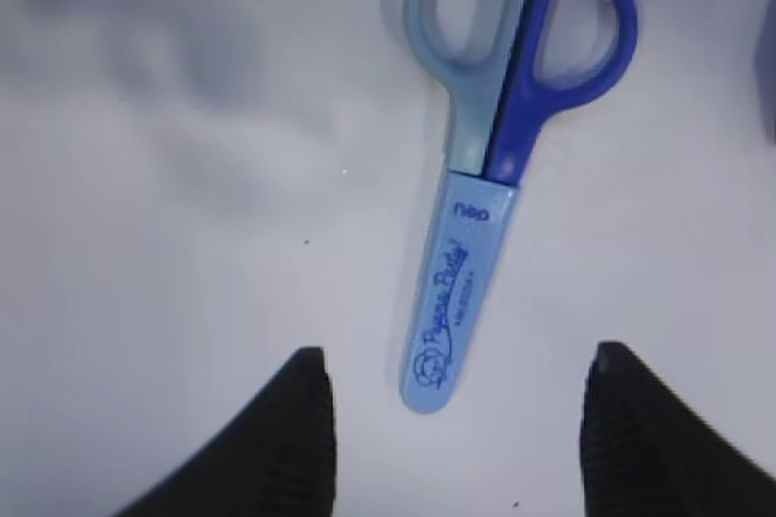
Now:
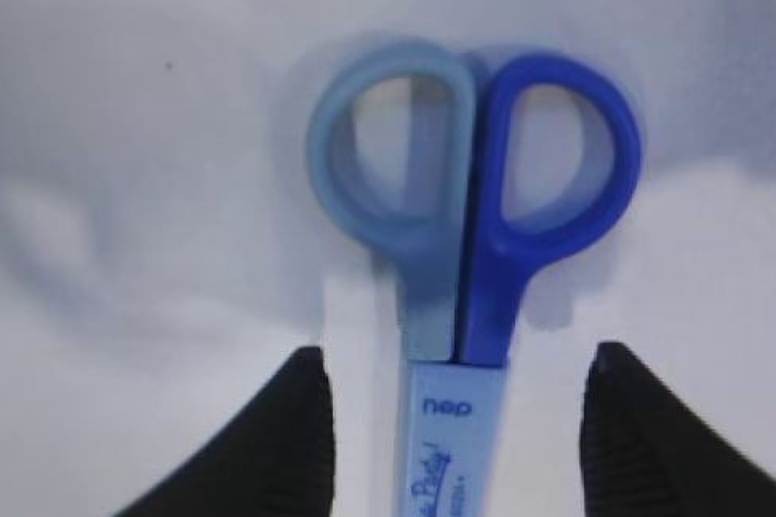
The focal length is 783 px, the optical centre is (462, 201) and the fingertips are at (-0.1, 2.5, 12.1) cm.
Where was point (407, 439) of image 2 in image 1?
[437, 235]
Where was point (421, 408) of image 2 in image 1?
[452, 210]
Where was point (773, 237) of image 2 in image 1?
[721, 121]
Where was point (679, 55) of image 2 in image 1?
out of view
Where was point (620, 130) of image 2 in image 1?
[624, 17]
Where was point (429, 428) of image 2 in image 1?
[456, 227]
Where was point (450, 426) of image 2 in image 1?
[471, 228]
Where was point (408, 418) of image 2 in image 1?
[441, 217]
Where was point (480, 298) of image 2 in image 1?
[507, 131]
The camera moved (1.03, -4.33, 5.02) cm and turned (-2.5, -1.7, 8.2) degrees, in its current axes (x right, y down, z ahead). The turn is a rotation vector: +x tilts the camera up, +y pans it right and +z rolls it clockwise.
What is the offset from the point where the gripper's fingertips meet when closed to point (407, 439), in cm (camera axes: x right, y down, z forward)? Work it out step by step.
Same point in image 1: (437, 235)
Lens distortion: small
With the camera's turn undone = (437, 235) rotated by (2.5, 1.7, -8.2) degrees = (463, 202)
Disparity in y = 202 − 439 = -237 px
Pixels from centre = 202 − 201 = 1 px
Depth = (focal length × move down − pixels from centre × move ahead) ÷ disparity = (783 × (-4.33) − 1 × 5.02) ÷ (-237) = (-3390.39 − 5.02) ÷ (-237) = -3395.41 ÷ (-237) = 14.3 cm
Right of the camera = (x − centre x) × depth ÷ focal length = (407 − 462) × 14.3 ÷ 783 = -1.0 cm
Down from the camera = (y − centre y) × depth ÷ focal length = (439 − 201) × 14.3 ÷ 783 = 4.3 cm
From the fingertips = (right, down, depth) − fingertips = (-1.0, 4.3, 14.3) − (-0.1, 2.5, 12.1) = (-0.9, 1.8, 2.2) cm
Between the fingers? no
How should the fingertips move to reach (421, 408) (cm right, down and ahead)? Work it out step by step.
Same point in image 1: (452, 210)
Lens distortion: small
With the camera's turn undone = (452, 210) rotated by (2.5, 1.7, -8.2) degrees = (474, 176)
Disparity in y = 176 − 408 = -232 px
Pixels from centre = 176 − 201 = -25 px
Depth = (focal length × move down − pixels from centre × move ahead) ÷ disparity = (783 × (-4.33) − (-25) × 5.02) ÷ (-232) = (-3390.39 − (-125.5)) ÷ (-232) = -3264.89 ÷ (-232) = 14.1 cm
Right of the camera = (x − centre x) × depth ÷ focal length = (421 − 462) × 14.1 ÷ 783 = -0.7 cm
Down from the camera = (y − centre y) × depth ÷ focal length = (408 − 201) × 14.1 ÷ 783 = 3.7 cm
From the fingertips = (right, down, depth) − fingertips = (-0.7, 3.7, 14.1) − (-0.1, 2.5, 12.1) = (-0.6, 1.2, 2.0) cm
Between the fingers? no
